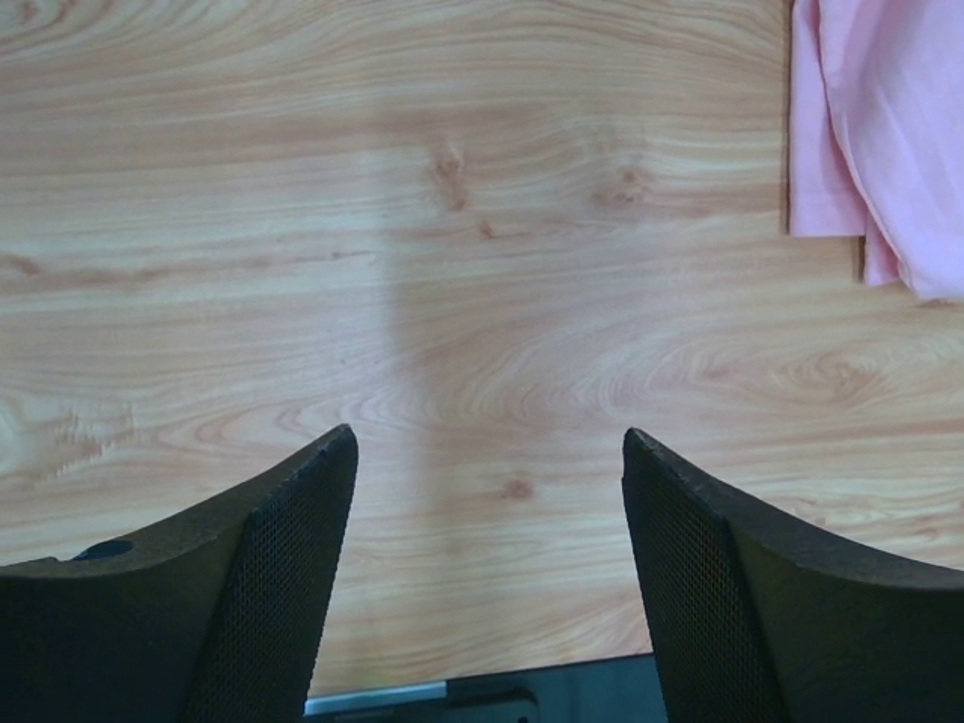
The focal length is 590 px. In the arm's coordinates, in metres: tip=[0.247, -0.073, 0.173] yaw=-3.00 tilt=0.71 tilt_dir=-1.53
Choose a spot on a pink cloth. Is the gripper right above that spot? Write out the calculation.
Pink cloth: pixel (875, 64)
Spot straight below the gripper: (463, 357)
Offset right in the image: about 0.201 m
Offset up in the image: about 0.148 m
Image right, in the arm's axes = (cos(yaw), sin(yaw)) = (cos(-3.00), sin(-3.00)) = (-0.990, -0.141)
Image up, in the arm's axes = (-sin(yaw), cos(yaw)) = (0.141, -0.990)
Move = offset right * image right + offset up * image up = 0.201 * (-0.990, -0.141) + 0.148 * (0.141, -0.990) = (-0.178, -0.175) m
Goal = tip + move = (0.247, -0.073) + (-0.178, -0.175) = (0.069, -0.248) m
Length of the move = sqrt((-0.178)^2 + (-0.175)^2) = 0.250 m
Lined up (within 0.02 m)? 0.250 >= 0.02, so no
